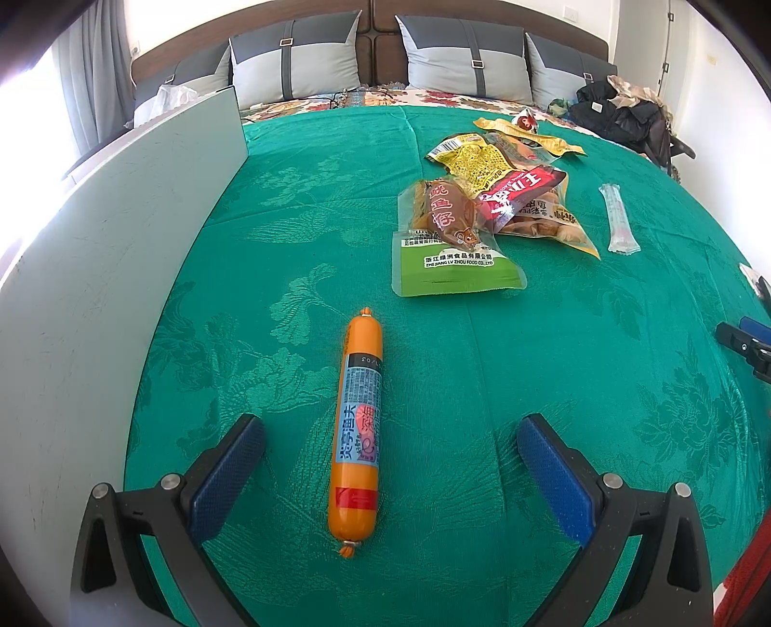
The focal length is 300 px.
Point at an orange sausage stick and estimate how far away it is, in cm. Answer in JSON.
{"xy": [352, 514], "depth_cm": 8.1}
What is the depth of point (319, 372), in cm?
12.7
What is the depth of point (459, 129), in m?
0.332
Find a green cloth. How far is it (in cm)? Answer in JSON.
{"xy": [608, 347], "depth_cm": 13.1}
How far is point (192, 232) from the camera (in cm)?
18.5
